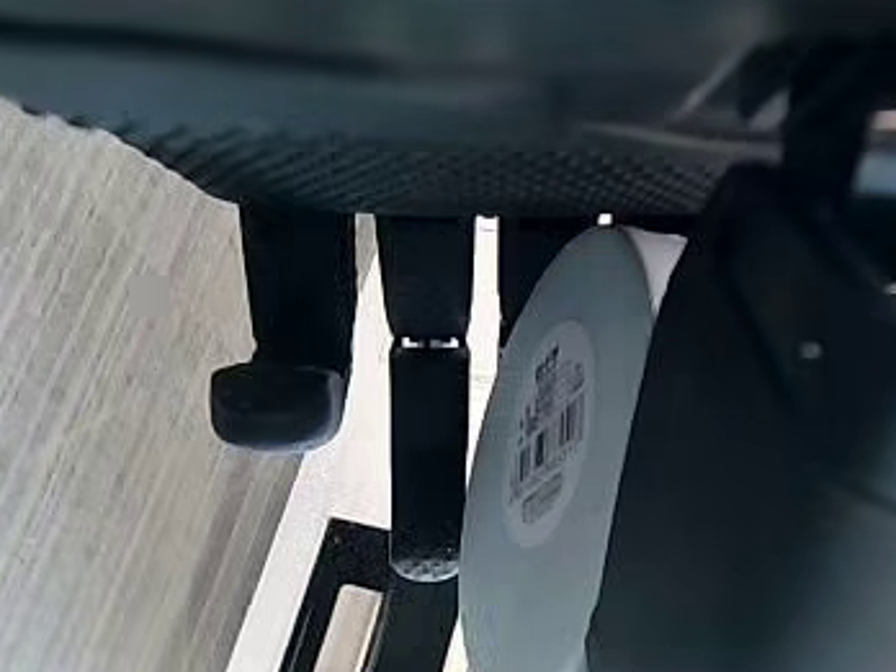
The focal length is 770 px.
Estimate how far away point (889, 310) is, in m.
0.04
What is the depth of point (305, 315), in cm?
13.2
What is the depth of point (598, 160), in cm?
8.1
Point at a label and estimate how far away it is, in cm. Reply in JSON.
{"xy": [552, 405], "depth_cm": 9.7}
